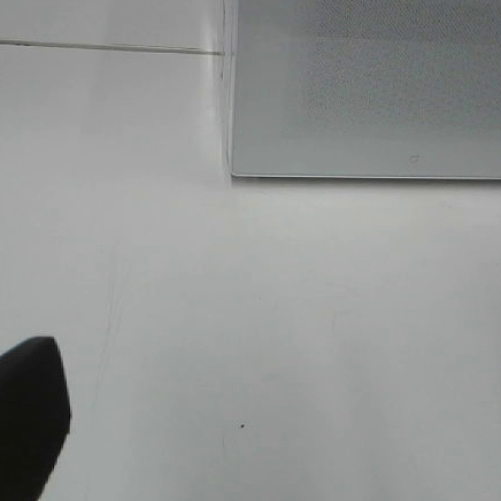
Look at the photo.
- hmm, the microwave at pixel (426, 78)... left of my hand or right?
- Right!
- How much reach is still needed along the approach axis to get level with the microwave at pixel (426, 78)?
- The microwave at pixel (426, 78): 0.383 meters.
